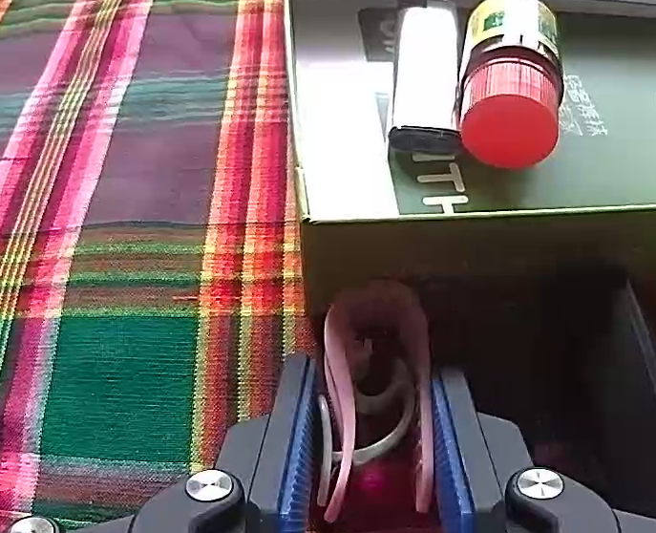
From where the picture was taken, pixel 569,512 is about 70 millimeters away.
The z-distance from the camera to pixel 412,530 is 114 millimeters.
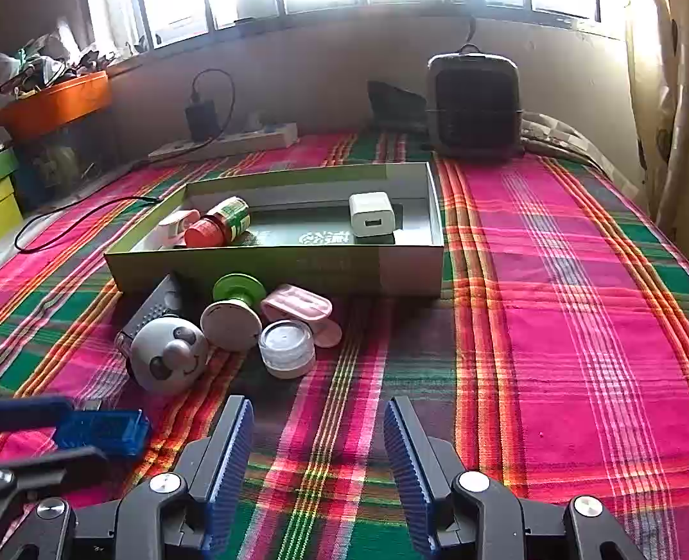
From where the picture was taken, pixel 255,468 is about 150 millimeters away.
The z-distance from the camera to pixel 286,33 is 579 millimeters.
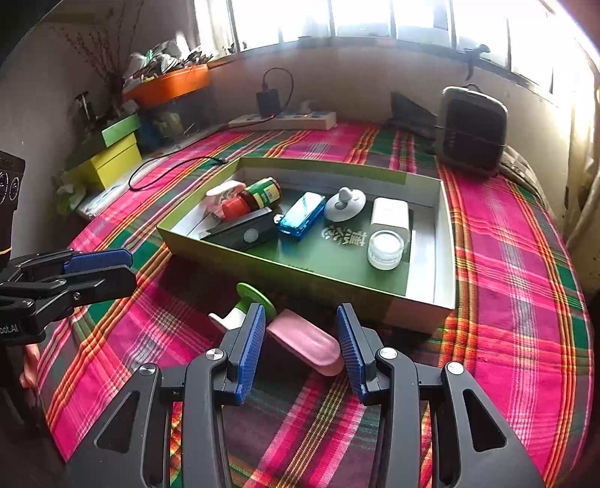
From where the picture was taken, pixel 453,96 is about 218 millimeters away.
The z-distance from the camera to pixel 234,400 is 65 millimeters.
